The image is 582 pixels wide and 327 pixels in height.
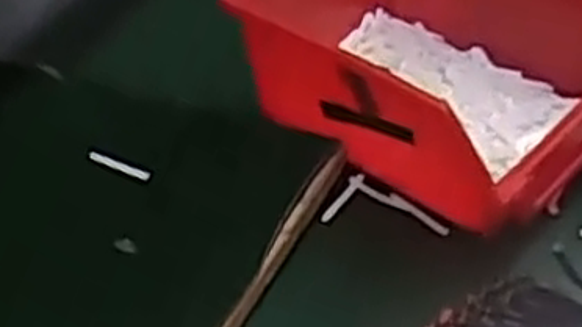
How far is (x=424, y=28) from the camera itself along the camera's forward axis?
518mm

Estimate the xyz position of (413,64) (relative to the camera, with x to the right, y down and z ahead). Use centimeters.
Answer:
(5.5, -4.5, 49.4)

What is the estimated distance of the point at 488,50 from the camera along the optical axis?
0.494 meters

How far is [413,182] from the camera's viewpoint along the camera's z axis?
44.4 cm

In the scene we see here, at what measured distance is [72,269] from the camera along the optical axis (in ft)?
1.321

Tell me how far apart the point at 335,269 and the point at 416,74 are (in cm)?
11.1

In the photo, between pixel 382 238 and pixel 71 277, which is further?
pixel 382 238

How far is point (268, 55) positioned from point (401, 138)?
0.217 ft

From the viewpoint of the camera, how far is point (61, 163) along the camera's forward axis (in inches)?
17.64

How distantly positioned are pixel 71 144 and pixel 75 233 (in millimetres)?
58

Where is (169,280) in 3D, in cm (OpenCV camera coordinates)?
(-4.5, 4.3, 40.6)

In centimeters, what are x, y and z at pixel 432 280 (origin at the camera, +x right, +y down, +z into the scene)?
(5.3, 4.4, 42.1)

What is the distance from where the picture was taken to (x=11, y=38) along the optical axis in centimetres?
83.2

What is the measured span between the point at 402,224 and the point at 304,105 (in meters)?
0.064

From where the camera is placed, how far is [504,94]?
1.561ft

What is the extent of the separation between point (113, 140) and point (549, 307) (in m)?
0.211

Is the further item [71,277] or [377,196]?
[377,196]

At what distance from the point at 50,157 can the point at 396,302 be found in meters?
0.151

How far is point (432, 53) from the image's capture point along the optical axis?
495 mm

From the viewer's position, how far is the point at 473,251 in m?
0.427

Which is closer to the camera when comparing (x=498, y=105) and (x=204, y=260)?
(x=204, y=260)
